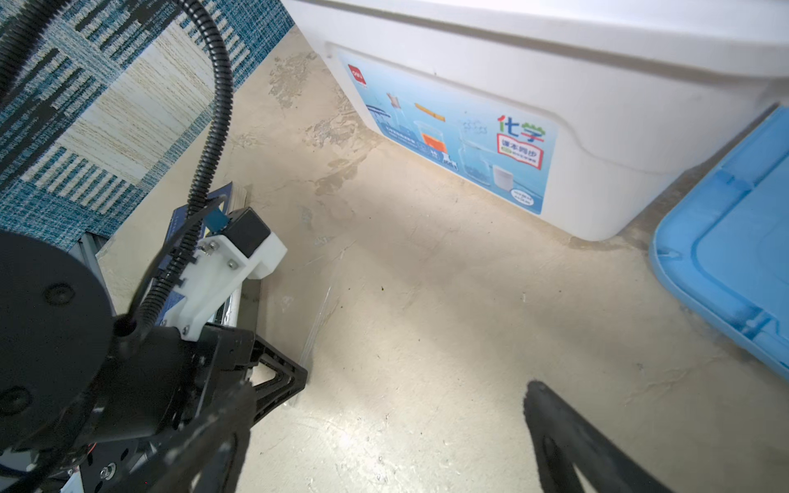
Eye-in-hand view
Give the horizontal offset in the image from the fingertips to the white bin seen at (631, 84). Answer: 8.5 cm to the right
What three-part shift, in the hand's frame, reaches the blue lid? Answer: 21.7 cm to the right, 0.2 cm up, 9.6 cm forward
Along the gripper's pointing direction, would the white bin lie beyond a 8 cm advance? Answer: no
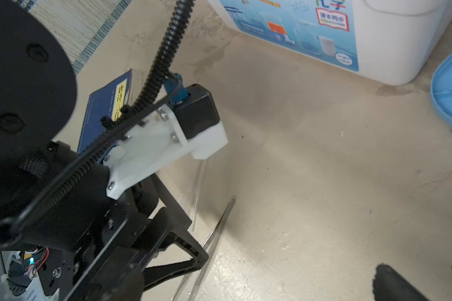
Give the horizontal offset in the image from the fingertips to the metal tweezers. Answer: 5.1 cm to the left
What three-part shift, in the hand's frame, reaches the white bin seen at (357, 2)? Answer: 7.1 cm to the right, 9.7 cm up, 12.8 cm forward
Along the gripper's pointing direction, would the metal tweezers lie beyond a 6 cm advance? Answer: yes
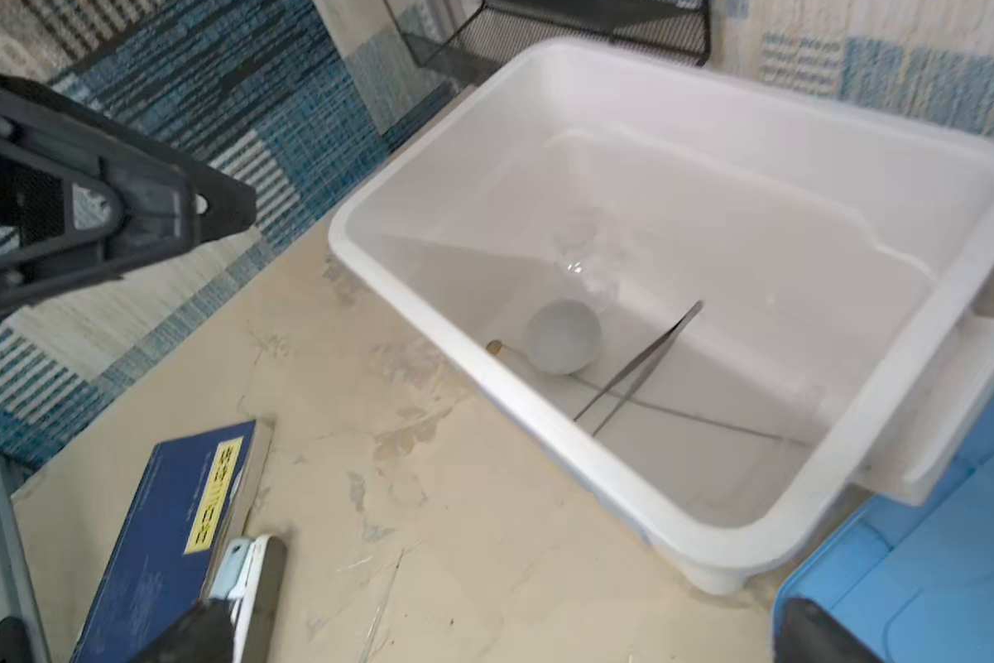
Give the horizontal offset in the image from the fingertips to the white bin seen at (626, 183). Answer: 10.3 cm to the right
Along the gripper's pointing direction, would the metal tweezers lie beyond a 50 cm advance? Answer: no
